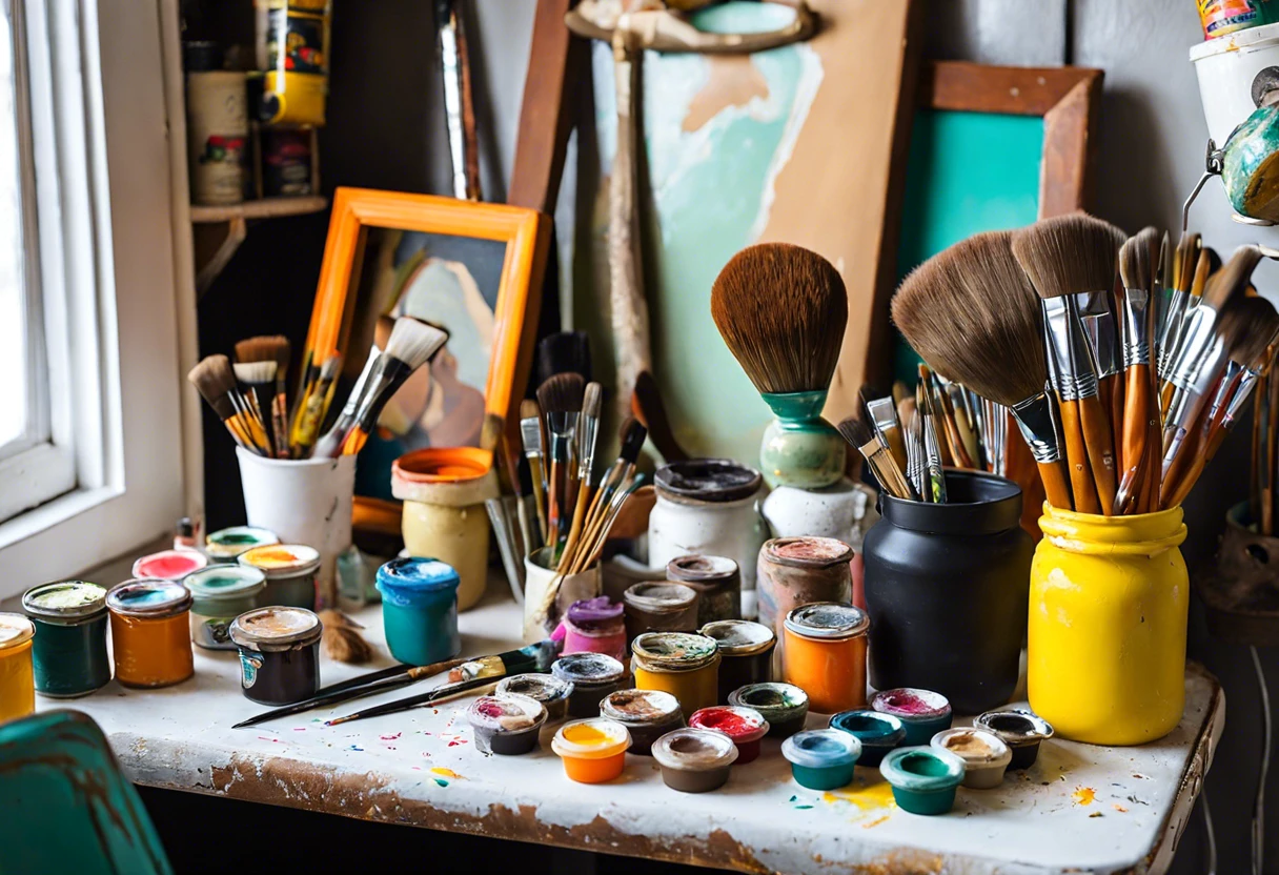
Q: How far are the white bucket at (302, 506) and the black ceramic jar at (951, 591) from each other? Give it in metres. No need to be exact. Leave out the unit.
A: 0.5
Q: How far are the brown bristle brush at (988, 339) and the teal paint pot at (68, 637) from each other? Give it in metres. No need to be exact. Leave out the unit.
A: 0.6
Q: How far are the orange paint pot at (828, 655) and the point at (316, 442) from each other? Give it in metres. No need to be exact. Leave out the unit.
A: 0.4
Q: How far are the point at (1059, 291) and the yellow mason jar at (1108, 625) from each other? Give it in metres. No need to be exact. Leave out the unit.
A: 0.2
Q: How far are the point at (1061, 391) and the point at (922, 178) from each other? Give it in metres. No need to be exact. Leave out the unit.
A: 0.3
